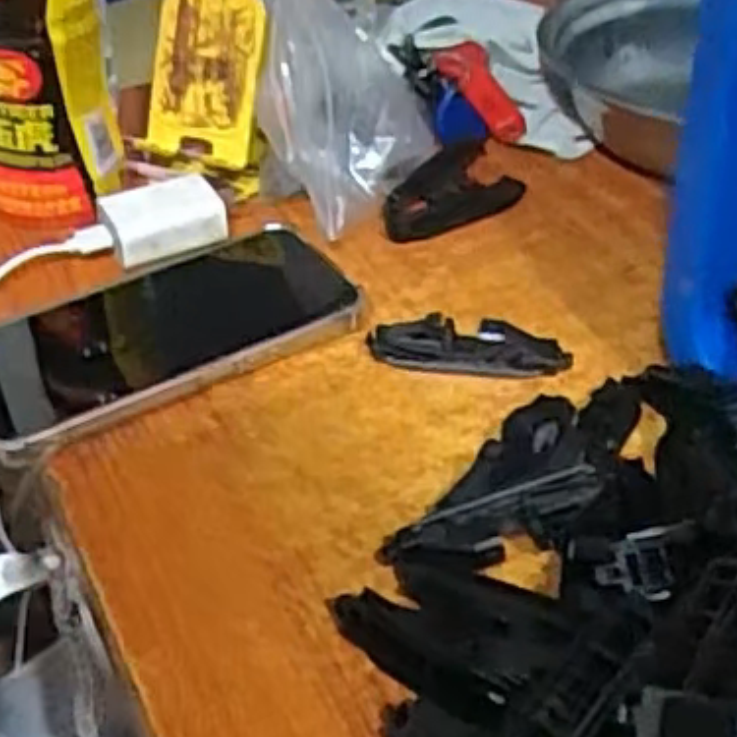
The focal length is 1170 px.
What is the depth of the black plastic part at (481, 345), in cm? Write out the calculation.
Edges: (365, 339), (572, 358)
Real size ≈ 8.5 cm
Size in the image = sqrt((572 - 365)^2 + (358 - 339)^2) = 208 px
Distance from the camera = focal length * real size / size in the image = 1170 * 8.5 / 208 = 47.8 cm
